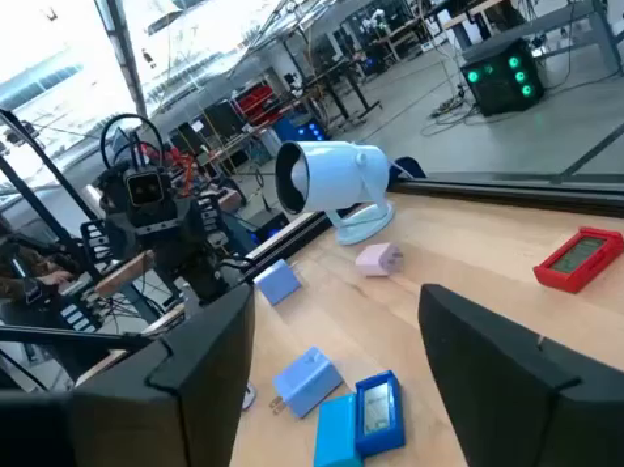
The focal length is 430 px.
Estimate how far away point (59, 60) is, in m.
4.20
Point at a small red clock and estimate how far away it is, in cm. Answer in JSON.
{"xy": [569, 268], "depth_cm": 33.6}
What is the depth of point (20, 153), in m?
3.52
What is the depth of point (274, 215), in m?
2.75
